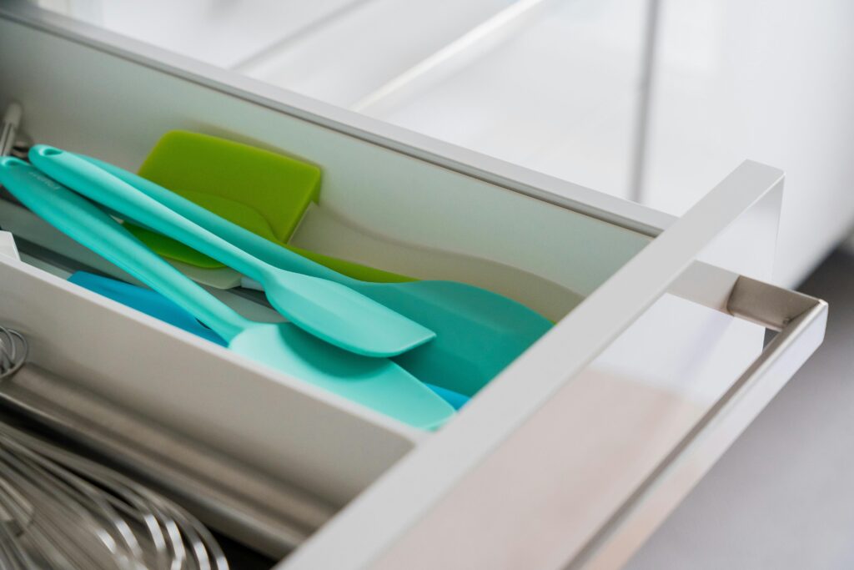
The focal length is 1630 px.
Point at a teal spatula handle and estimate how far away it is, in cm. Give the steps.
Position in the image: (225, 226)
Edge pixels: (77, 154), (356, 283)
Apparent size = sqrt((356 - 77)**2 + (283 - 154)**2) = 307 px
Physical size ~ 15.5 cm
Depth = focal length * physical size / apparent size = 1630 * 15.5 / 307 = 82.3 cm
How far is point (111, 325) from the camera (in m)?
0.68
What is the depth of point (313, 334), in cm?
75.3
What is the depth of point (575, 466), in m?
0.66
